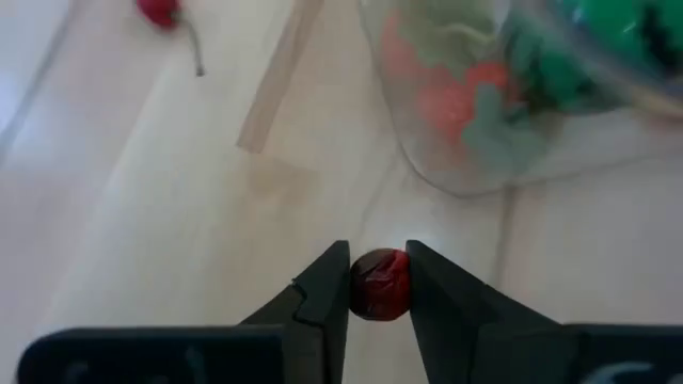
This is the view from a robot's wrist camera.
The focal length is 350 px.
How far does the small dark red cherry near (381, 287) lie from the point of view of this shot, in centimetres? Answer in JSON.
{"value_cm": 9.0}

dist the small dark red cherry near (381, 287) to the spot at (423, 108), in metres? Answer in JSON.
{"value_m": 0.095}

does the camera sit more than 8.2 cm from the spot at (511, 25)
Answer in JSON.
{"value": true}

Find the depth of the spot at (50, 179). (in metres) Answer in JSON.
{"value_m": 0.143}

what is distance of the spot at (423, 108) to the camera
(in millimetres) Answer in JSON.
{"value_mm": 156}

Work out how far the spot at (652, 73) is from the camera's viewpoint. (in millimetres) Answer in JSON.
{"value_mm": 107}

